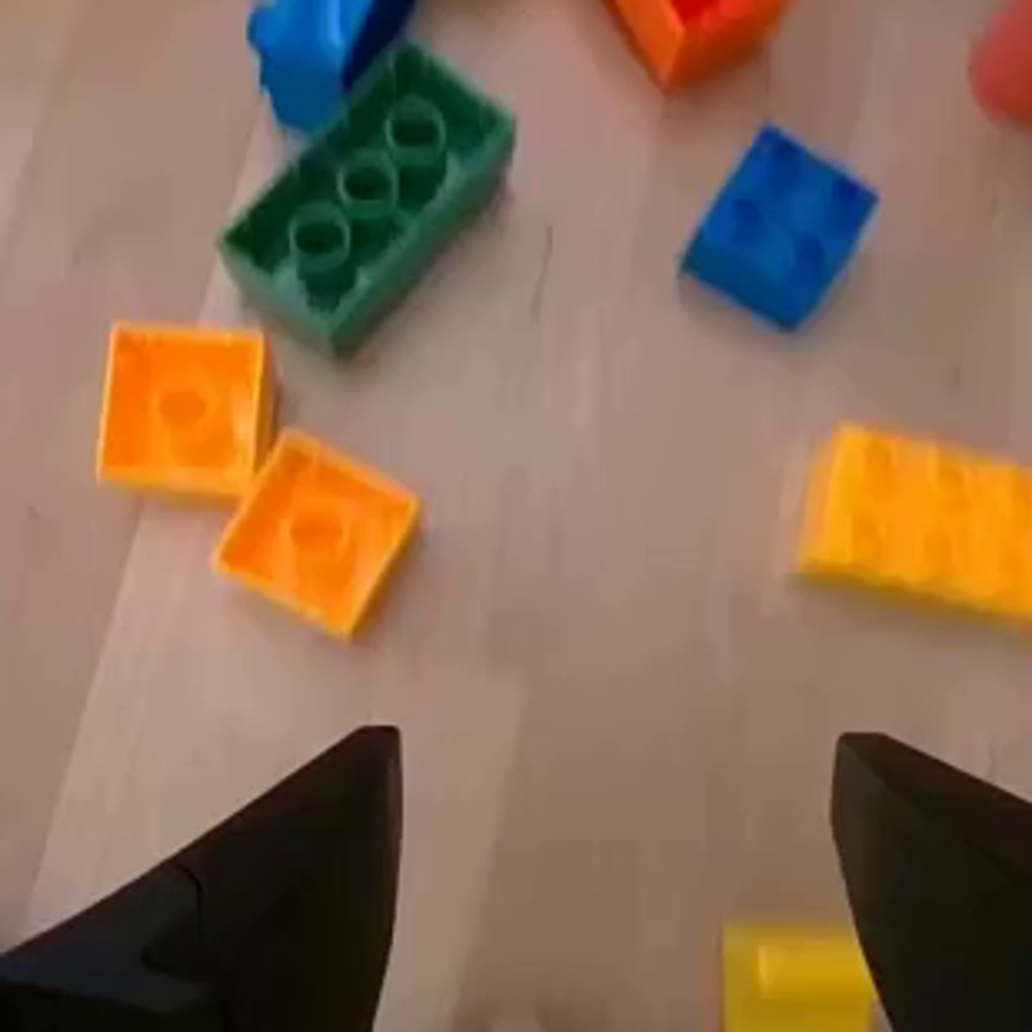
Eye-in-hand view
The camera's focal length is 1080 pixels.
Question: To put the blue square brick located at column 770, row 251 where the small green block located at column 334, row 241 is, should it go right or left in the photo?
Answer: left

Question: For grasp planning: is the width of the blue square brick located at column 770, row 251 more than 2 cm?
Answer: yes

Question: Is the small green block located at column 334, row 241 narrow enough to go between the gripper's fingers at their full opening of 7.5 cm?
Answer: yes

